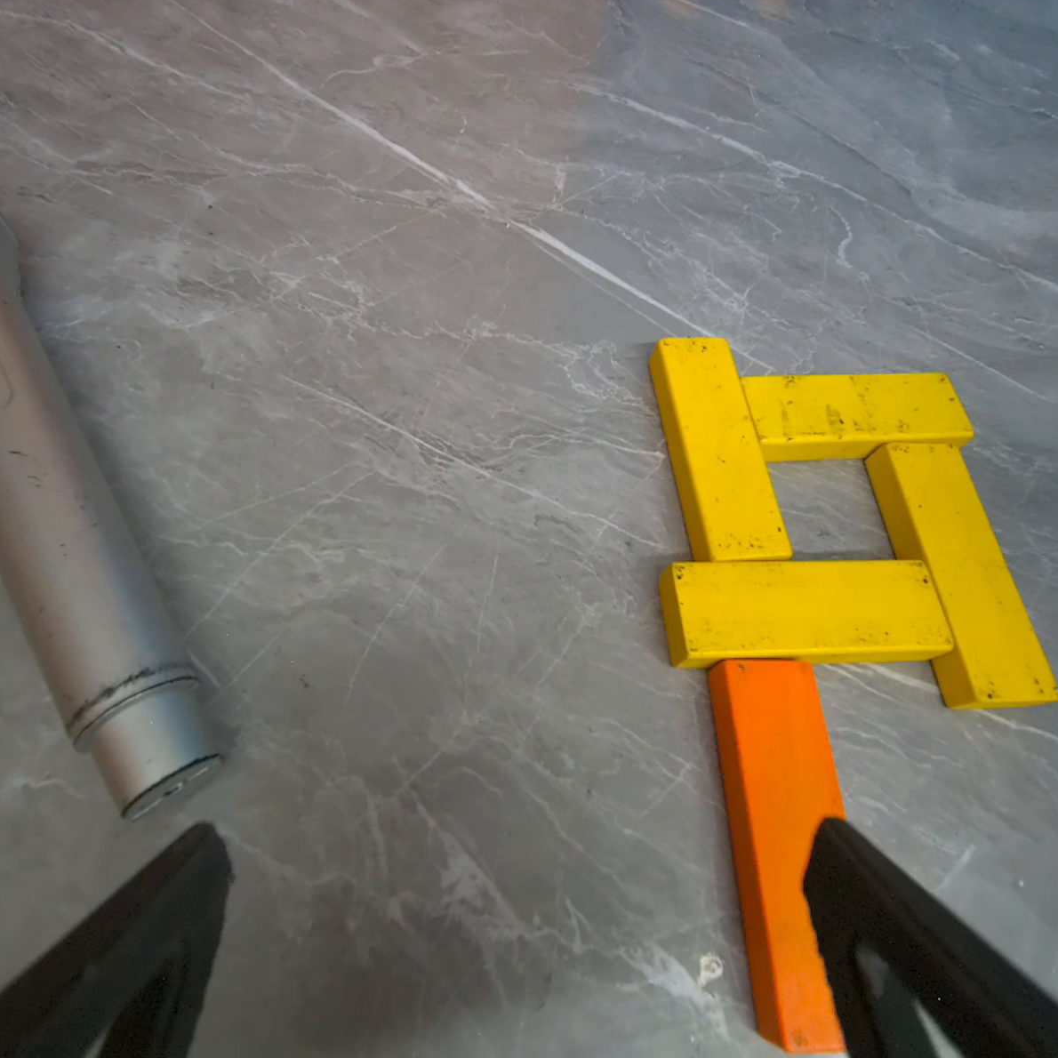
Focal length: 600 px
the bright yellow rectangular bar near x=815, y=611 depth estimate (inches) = 8
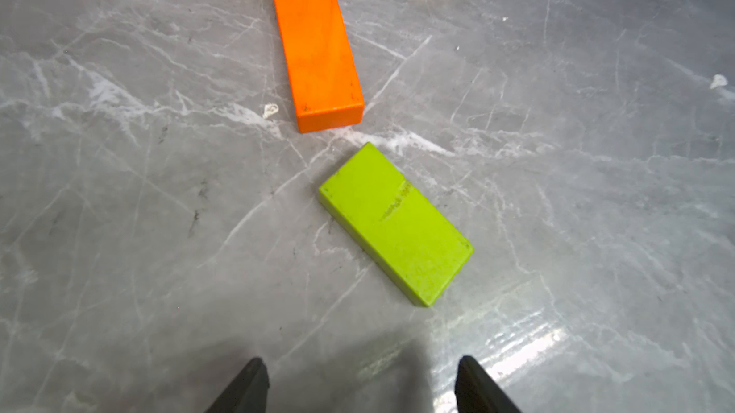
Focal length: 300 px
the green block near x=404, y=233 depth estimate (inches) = 4
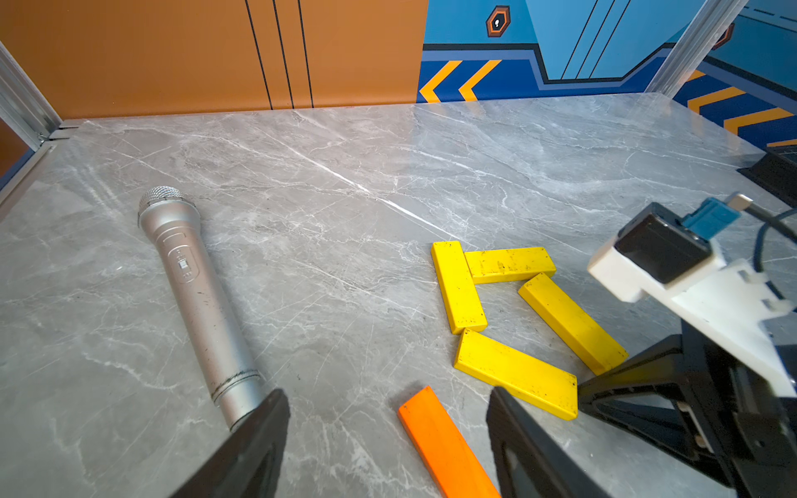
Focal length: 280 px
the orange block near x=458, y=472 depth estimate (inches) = 7
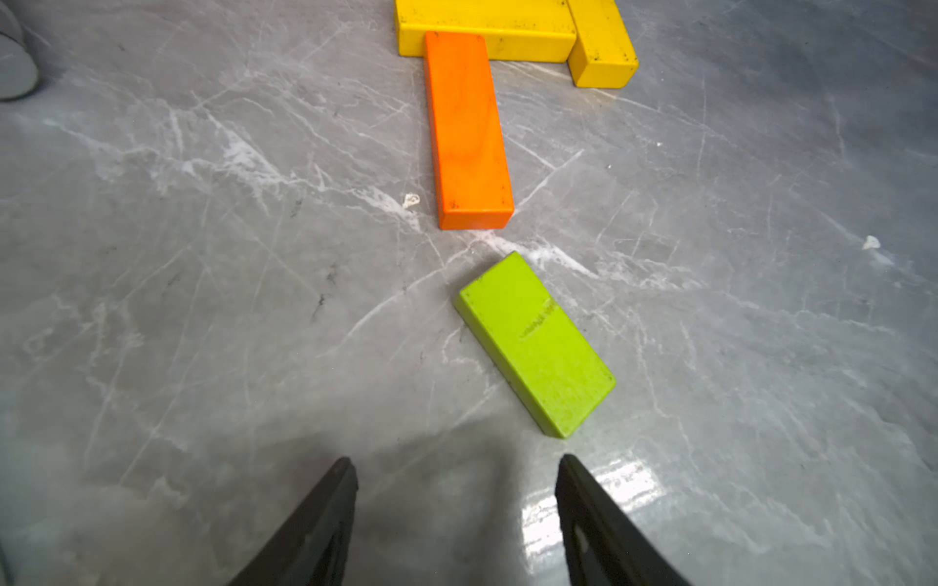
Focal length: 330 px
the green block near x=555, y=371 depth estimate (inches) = 4
